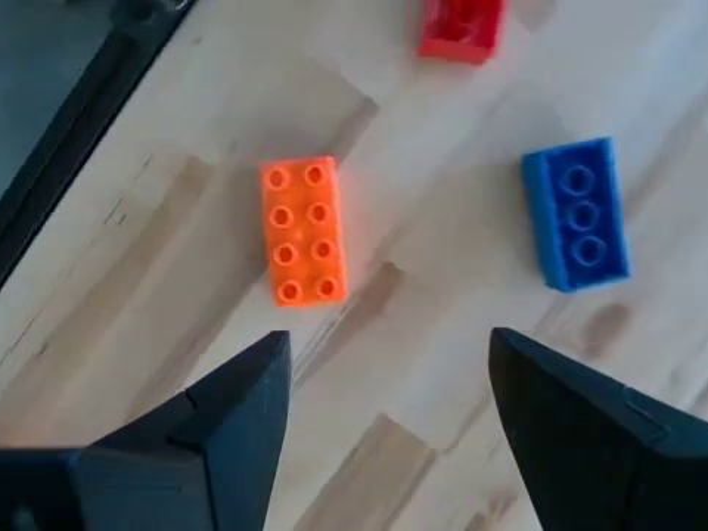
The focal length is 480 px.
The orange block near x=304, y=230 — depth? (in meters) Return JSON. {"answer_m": 0.207}
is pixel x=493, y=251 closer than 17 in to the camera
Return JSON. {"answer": true}
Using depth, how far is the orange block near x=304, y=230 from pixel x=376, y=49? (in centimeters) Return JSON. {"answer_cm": 9.0}
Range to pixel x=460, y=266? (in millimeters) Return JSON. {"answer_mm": 233}
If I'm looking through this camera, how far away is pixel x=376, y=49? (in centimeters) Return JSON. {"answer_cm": 21.9}
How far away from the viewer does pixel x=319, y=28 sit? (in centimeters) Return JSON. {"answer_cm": 21.6}
